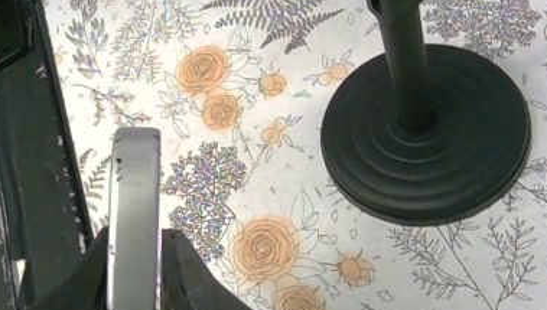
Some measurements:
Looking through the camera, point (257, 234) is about 39.2 cm away.
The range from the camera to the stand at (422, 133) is 37.2 cm.
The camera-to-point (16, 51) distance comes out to 51.1 cm.
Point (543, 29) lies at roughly 40.1 cm from the camera.
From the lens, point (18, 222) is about 44.2 cm away.
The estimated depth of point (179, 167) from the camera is 42.7 cm.
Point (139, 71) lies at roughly 47.5 cm from the camera.
